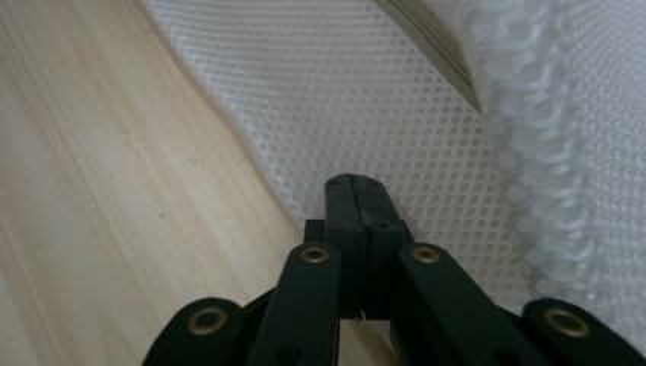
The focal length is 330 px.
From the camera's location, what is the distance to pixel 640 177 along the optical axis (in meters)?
0.106

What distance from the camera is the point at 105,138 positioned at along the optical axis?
0.395 feet

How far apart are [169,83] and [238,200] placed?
54mm

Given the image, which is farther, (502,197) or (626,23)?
(626,23)

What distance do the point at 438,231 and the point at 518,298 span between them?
29 millimetres

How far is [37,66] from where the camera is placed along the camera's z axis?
127 mm

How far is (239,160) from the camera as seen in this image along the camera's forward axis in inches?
4.66

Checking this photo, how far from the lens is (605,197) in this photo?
0.332 feet

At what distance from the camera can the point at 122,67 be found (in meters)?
0.127

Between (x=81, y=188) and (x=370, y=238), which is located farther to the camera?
(x=81, y=188)

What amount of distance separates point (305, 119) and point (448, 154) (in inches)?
1.90

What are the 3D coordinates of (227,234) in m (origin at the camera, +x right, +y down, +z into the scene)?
(-0.032, 0.017, 0.112)

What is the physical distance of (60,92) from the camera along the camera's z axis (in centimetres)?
12.5

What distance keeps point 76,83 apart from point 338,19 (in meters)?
0.103

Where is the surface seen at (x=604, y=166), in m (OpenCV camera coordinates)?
(0.089, -0.005, 0.104)

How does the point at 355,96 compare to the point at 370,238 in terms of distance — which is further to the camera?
the point at 355,96

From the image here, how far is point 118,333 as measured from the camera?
105mm
